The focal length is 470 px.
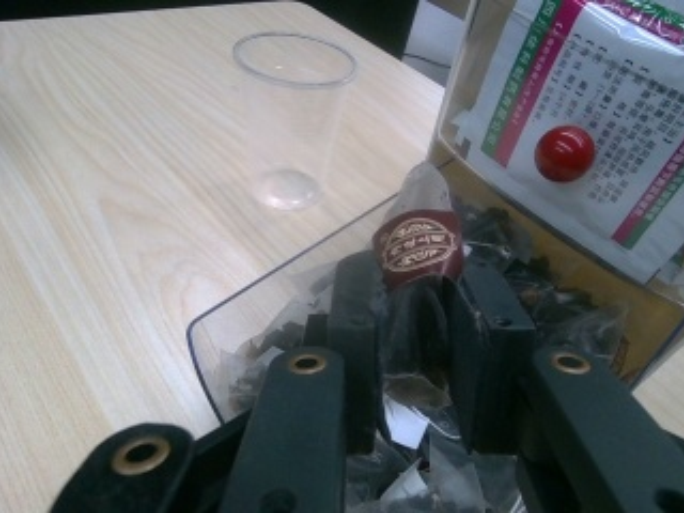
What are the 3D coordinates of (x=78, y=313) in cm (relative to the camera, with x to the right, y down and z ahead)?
(-13.2, 2.8, 23.9)

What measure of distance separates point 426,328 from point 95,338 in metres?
0.196

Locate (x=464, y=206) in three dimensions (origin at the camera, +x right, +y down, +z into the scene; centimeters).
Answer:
(5.8, -2.3, 21.4)

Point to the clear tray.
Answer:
(236, 321)

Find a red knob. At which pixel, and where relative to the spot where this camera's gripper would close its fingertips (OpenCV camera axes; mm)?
(565, 152), offset (52, -38, 24)

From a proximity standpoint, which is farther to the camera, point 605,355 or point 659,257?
point 605,355

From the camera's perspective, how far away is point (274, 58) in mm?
291

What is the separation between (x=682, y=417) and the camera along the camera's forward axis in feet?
0.791

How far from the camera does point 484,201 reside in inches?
8.30

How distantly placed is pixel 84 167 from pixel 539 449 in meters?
0.332

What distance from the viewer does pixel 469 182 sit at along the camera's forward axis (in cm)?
21.0

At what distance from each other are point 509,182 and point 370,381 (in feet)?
0.394

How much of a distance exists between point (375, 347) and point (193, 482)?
0.110ft

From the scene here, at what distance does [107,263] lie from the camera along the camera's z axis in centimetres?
26.4

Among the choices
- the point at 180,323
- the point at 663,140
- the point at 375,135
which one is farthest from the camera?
the point at 375,135

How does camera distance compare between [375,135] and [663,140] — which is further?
[375,135]

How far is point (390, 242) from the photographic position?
0.105 meters

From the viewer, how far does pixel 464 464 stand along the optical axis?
0.546 feet

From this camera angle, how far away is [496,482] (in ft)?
0.523

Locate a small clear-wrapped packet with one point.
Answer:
(415,251)
